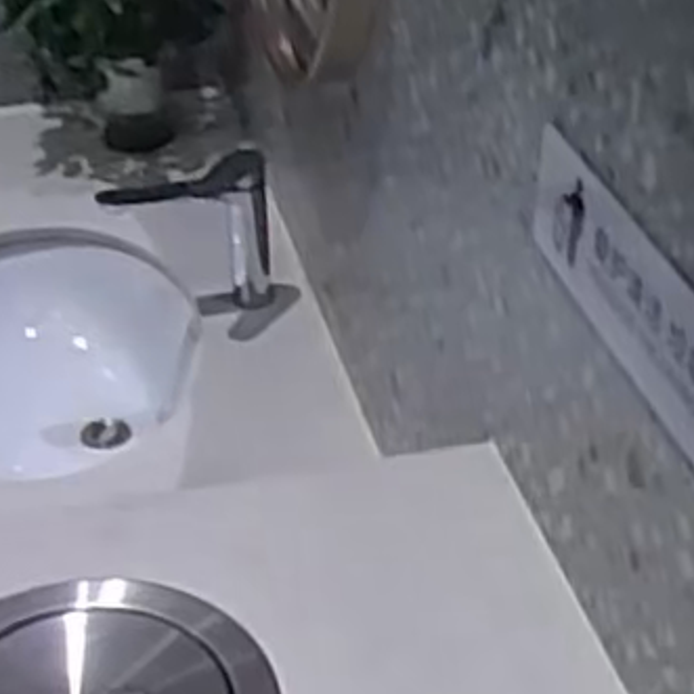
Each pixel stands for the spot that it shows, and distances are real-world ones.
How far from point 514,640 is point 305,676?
124 millimetres

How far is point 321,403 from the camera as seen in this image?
4.652ft

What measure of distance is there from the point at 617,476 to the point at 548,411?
0.10 meters

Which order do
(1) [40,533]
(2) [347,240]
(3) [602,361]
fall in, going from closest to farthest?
(3) [602,361] < (1) [40,533] < (2) [347,240]

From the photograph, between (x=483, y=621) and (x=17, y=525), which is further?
(x=17, y=525)

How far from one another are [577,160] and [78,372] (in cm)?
95.0

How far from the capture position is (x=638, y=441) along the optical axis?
74.6 centimetres

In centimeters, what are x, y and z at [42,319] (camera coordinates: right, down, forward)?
(-35.6, -3.2, 163.6)

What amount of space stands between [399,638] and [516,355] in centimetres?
21.9

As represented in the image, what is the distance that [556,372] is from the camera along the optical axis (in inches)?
33.30

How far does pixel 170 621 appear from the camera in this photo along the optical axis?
83.3cm

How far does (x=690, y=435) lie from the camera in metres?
0.68

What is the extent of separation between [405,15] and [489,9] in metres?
0.18

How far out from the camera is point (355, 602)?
848 mm

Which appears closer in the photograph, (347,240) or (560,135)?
(560,135)

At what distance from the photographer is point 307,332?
1.47m

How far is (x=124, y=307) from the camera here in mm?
1615

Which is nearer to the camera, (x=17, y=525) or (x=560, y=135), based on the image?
(x=560, y=135)

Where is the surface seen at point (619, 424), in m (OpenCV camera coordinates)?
(0.151, 0.043, 0.768)

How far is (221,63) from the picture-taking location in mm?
1808

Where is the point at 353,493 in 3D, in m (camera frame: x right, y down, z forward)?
(0.004, 0.100, 0.946)

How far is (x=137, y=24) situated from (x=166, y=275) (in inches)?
11.67

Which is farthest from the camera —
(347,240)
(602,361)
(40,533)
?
(347,240)
